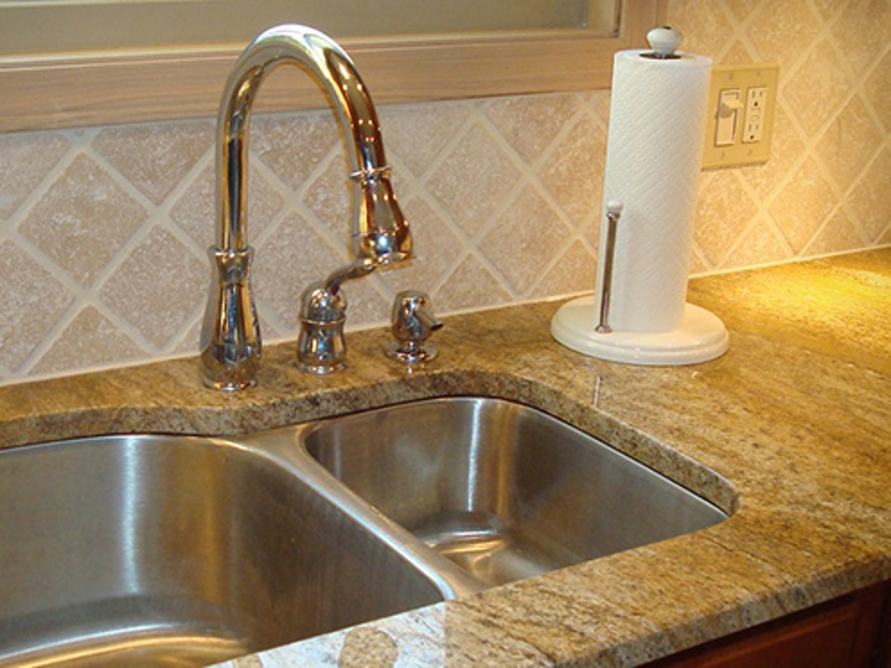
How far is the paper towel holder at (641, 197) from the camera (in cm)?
144.5
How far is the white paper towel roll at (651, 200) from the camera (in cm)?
141.7
